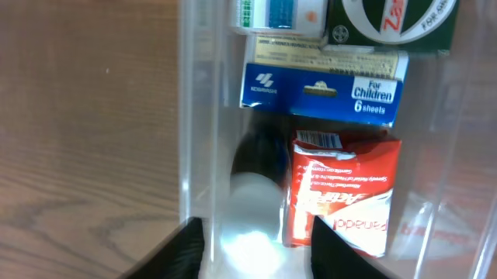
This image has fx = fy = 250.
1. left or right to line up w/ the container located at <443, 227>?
right
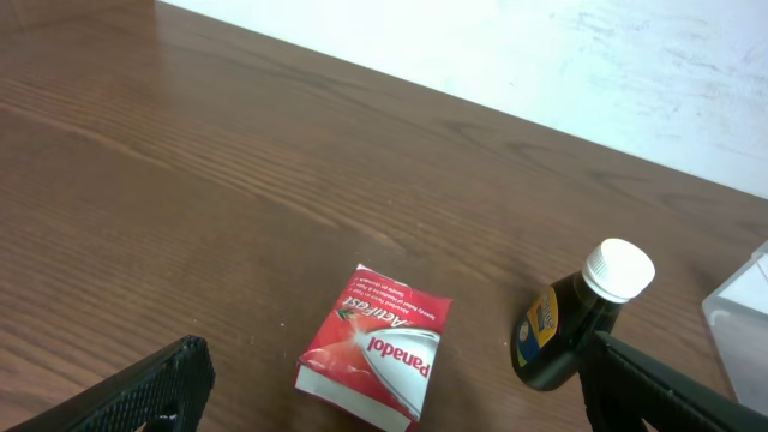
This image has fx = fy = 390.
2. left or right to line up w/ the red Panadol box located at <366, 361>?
left
